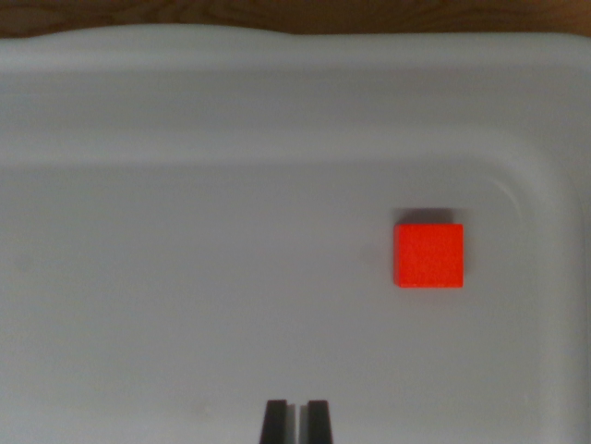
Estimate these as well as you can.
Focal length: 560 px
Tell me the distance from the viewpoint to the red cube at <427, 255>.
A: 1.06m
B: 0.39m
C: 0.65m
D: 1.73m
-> B
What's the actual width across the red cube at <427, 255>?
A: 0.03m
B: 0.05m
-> B
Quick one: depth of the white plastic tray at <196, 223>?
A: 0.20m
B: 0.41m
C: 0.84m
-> B
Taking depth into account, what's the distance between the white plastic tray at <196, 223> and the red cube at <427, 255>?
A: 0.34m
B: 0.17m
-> B
